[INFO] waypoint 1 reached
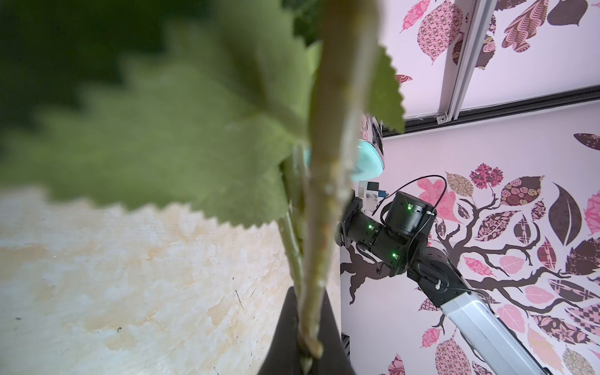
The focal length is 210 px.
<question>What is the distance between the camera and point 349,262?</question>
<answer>roughly 84 cm</answer>
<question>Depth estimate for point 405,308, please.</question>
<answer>roughly 72 cm</answer>
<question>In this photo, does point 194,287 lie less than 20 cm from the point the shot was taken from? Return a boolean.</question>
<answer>false</answer>
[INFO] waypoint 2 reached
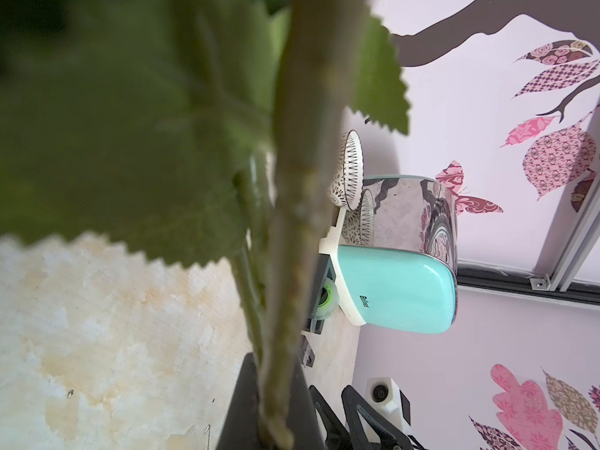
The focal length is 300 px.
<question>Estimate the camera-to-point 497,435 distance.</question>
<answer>roughly 71 cm</answer>
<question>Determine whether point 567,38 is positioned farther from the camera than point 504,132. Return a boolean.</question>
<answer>false</answer>
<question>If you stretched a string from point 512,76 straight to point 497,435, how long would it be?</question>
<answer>roughly 67 cm</answer>
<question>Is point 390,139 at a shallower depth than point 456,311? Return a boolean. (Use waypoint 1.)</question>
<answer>false</answer>
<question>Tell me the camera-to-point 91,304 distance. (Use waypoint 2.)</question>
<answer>roughly 16 cm</answer>
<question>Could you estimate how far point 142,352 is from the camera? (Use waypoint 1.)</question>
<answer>roughly 20 cm</answer>
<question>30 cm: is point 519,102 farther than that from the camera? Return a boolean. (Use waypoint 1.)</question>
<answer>true</answer>
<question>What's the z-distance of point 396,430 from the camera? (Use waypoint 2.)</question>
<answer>roughly 31 cm</answer>
